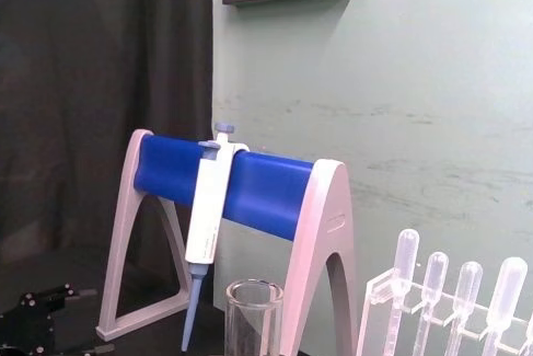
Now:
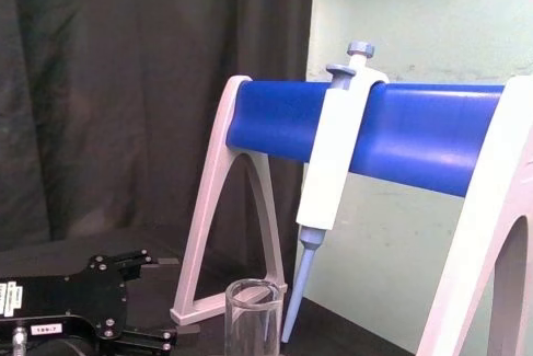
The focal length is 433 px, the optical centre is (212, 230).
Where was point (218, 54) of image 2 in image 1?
[131, 88]
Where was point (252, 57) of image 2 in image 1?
[162, 91]
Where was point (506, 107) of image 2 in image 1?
[313, 181]
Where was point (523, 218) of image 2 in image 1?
[335, 254]
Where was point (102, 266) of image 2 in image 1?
[31, 302]
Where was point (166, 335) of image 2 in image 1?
[87, 355]
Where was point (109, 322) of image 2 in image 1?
[39, 349]
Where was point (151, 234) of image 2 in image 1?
[79, 255]
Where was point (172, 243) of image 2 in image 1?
[99, 262]
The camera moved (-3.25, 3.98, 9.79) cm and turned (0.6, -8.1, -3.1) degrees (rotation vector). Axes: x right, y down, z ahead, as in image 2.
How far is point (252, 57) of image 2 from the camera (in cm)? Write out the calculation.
Same point in image 1: (162, 91)
Lens distortion: small
Corrected for the turn = (162, 91) rotated by (-0.6, 8.1, 3.1) degrees = (231, 96)
Shift in y = 96 - 57 = 39 px
Pixels from centre = 96 - 230 = -134 px
Depth = (focal length · move down - pixels from centre · move ahead) / shift = (433 · 3.98 - (-134) · 9.79) / 39 = (1723.34 - (-1311.86)) / 39 = 3035.2 / 39 = 77.8 cm
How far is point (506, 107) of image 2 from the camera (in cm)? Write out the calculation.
Same point in image 1: (313, 181)
Lens distortion: small
Corrected for the turn = (313, 181) rotated by (-0.6, 8.1, 3.1) degrees = (383, 191)
Shift in x = 383 - 506 = -123 px
Pixels from centre = 383 - 212 = 171 px
Depth = (focal length · move right - pixels from centre · move ahead) / shift = (433 · (-3.25) - 171 · 9.79) / (-123) = (-1407.25 - 1674.09) / (-123) = -3081.34 / (-123) = 25.1 cm
